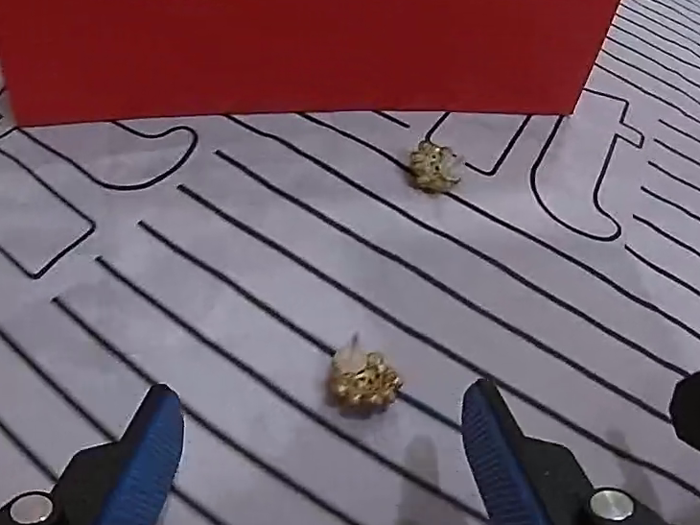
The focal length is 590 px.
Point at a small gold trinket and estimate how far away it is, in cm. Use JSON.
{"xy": [363, 382], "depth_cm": 14.9}
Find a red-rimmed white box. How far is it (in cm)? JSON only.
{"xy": [305, 22], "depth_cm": 18.4}
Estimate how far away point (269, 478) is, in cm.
13.5
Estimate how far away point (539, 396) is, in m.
0.154
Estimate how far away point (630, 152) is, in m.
0.224
